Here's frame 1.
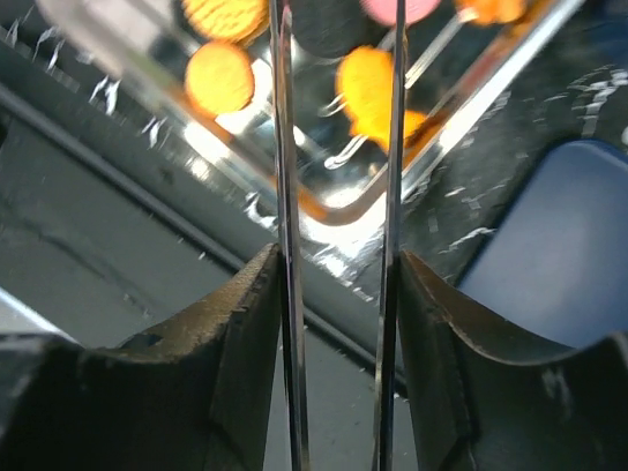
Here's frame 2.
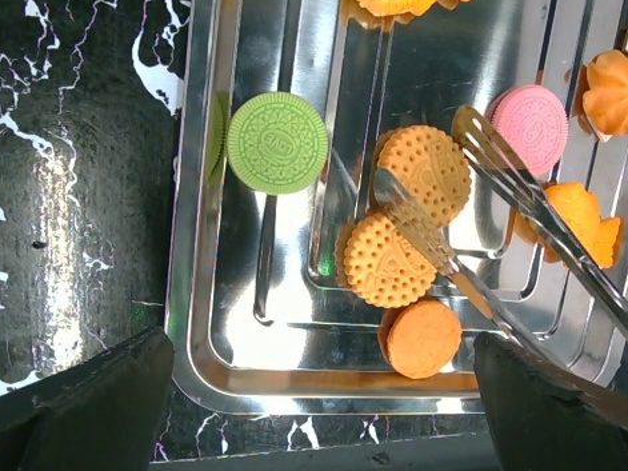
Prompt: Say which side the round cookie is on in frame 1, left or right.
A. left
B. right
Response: A

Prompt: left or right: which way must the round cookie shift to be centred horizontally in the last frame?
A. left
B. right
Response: A

